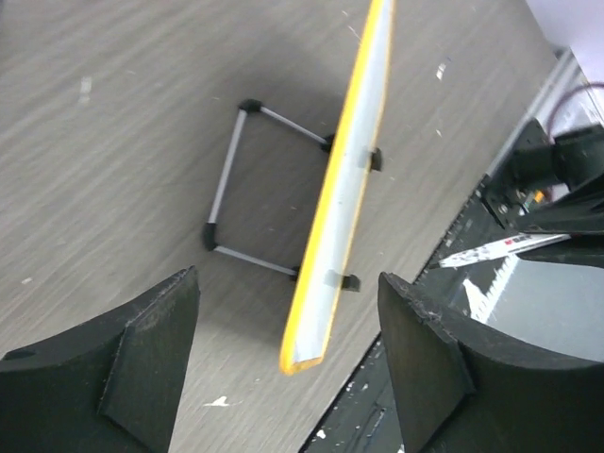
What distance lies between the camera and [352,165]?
287 millimetres

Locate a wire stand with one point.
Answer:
[227,166]

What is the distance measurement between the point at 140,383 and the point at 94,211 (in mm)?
276

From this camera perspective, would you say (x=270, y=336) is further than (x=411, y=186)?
No

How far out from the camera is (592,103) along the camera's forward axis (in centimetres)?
76.9

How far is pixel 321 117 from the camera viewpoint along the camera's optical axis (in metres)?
0.452

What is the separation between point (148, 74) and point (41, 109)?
0.306ft

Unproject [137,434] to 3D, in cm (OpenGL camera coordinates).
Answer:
(-3.7, -4.6, -8.9)

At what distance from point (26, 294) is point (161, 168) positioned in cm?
14.4

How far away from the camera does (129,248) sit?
33.8 centimetres

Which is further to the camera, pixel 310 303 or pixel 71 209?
pixel 71 209

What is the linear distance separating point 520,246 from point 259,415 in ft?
0.903

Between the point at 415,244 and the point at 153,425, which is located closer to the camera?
the point at 153,425

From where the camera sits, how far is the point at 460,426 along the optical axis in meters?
0.076

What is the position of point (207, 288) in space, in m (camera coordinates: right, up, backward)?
(-0.086, -0.056, -0.369)

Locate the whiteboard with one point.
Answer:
(353, 170)

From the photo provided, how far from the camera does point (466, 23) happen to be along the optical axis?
60.2 centimetres

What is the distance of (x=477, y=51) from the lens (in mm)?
608

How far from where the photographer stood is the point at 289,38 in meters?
0.441
